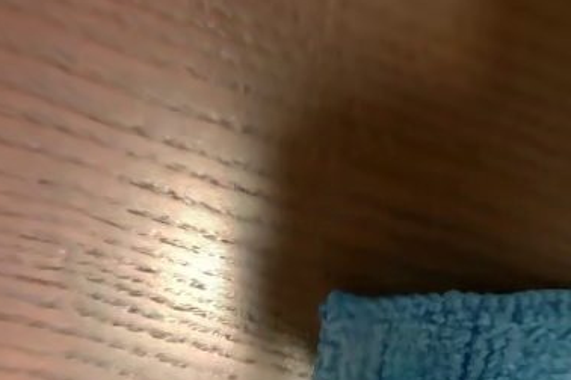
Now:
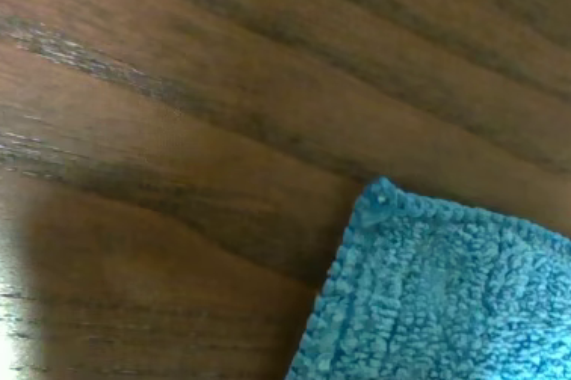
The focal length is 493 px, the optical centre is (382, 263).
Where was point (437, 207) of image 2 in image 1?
moved
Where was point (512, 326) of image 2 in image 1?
moved
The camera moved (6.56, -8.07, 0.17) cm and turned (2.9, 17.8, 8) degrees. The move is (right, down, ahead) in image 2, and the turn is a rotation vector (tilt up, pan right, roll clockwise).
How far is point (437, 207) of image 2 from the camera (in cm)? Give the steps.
In image 1: it moved, so can't triangulate
Depth by eye: about 8.5 cm
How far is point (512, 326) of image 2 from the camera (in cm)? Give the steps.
In image 1: it moved, so can't triangulate
Depth by eye: about 9.7 cm
